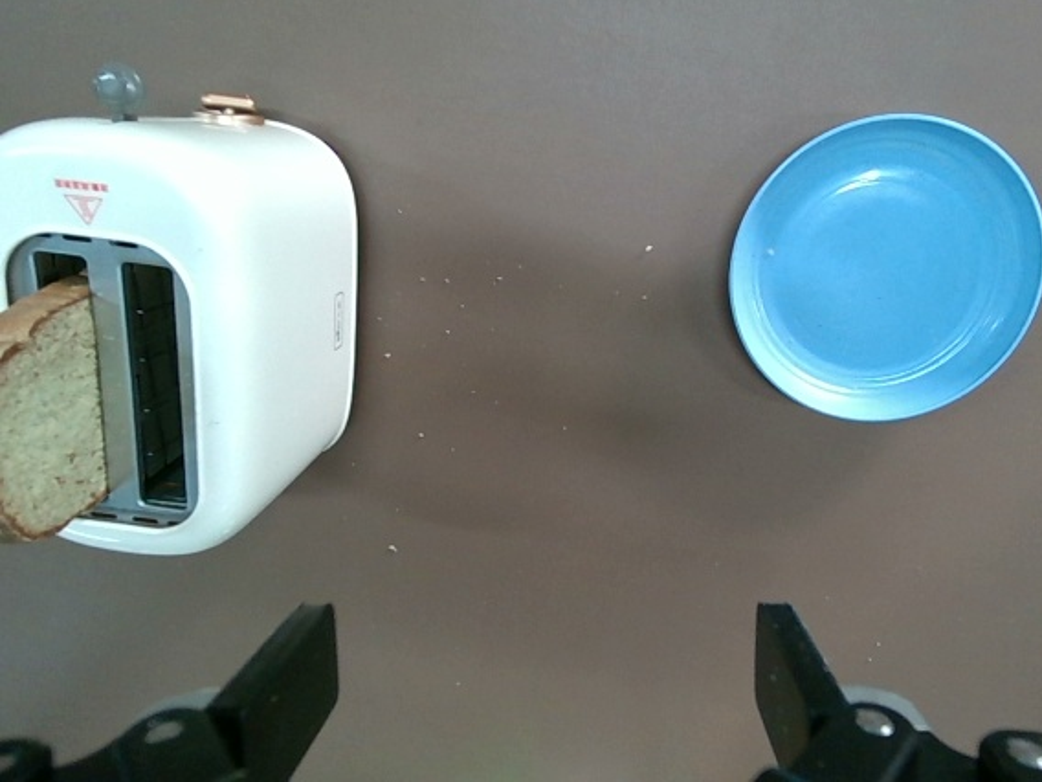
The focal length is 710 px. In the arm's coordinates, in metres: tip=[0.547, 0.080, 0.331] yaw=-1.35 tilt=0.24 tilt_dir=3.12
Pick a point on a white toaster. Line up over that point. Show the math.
White toaster: pixel (210, 230)
Where the gripper would land: (606, 282)
Error right in the picture ~ -0.174 m
Error up in the picture ~ 0.064 m
Picture right, in the arm's axes = (cos(yaw), sin(yaw)) = (cos(-1.35), sin(-1.35)) = (0.219, -0.976)
Picture up, in the arm's axes = (-sin(yaw), cos(yaw)) = (0.976, 0.219)
Move = error right * picture right + error up * picture up = -0.174 * (0.219, -0.976) + 0.064 * (0.976, 0.219) = (0.024, 0.184) m
New position = tip + move = (0.547, 0.080) + (0.024, 0.184) = (0.571, 0.264) m
Length of the move = sqrt(0.024**2 + 0.184**2) = 0.186 m
Lined up before moving (within 0.02 m)? 0.186 >= 0.02, so no
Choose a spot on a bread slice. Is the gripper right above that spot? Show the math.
Bread slice: pixel (50, 397)
Where the gripper would land: (606, 282)
Error right in the picture ~ -0.242 m
Error up in the picture ~ -0.005 m
Picture right, in the arm's axes = (cos(yaw), sin(yaw)) = (cos(-1.35), sin(-1.35)) = (0.219, -0.976)
Picture up, in the arm's axes = (-sin(yaw), cos(yaw)) = (0.976, 0.219)
Move = error right * picture right + error up * picture up = -0.242 * (0.219, -0.976) + (-0.005) * (0.976, 0.219) = (-0.058, 0.235) m
New position = tip + move = (0.547, 0.080) + (-0.058, 0.235) = (0.489, 0.315) m
Length of the move = sqrt((-0.058)**2 + 0.235**2) = 0.242 m
Lined up (within 0.02 m)? 0.242 >= 0.02, so no
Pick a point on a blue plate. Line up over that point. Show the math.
Blue plate: pixel (890, 259)
Where the gripper would land: (606, 282)
Error right in the picture ~ 0.189 m
Error up in the picture ~ 0.014 m
Picture right, in the arm's axes = (cos(yaw), sin(yaw)) = (cos(-1.35), sin(-1.35)) = (0.219, -0.976)
Picture up, in the arm's axes = (-sin(yaw), cos(yaw)) = (0.976, 0.219)
Move = error right * picture right + error up * picture up = 0.189 * (0.219, -0.976) + 0.014 * (0.976, 0.219) = (0.055, -0.181) m
New position = tip + move = (0.547, 0.080) + (0.055, -0.181) = (0.602, -0.101) m
Length of the move = sqrt(0.055**2 + (-0.181)**2) = 0.189 m
Lined up before moving (within 0.02 m)? 0.189 >= 0.02, so no
